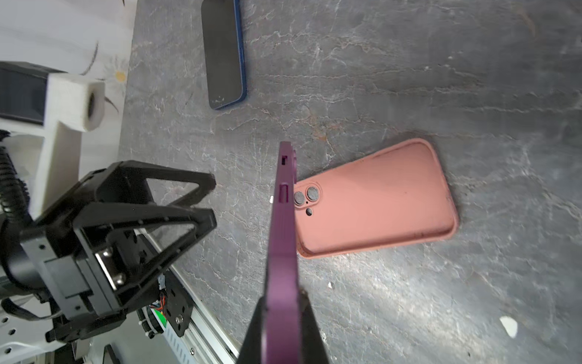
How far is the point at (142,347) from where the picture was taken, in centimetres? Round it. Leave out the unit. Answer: 53
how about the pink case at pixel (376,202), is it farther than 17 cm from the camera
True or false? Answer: True
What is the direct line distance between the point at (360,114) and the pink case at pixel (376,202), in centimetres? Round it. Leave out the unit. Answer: 8
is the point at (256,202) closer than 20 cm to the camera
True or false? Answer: False
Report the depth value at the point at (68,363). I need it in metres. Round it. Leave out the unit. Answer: 0.73
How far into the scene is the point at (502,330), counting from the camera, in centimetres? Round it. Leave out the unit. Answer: 18
